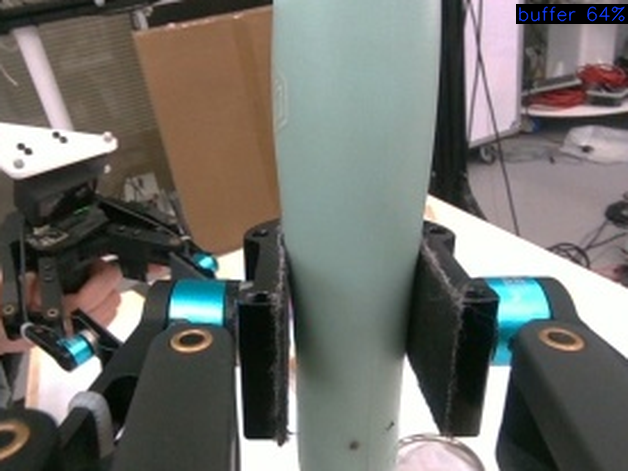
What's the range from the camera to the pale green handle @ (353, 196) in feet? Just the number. 0.3
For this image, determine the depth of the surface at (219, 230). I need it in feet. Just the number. 6.7
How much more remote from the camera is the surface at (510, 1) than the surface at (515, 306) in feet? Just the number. 7.0
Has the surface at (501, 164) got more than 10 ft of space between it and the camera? Nope
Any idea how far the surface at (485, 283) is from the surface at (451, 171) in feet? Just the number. 4.8
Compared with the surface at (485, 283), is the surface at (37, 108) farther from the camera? Yep
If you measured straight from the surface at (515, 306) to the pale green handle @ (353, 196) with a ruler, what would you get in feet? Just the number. 0.1
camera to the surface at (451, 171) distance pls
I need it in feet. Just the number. 4.9
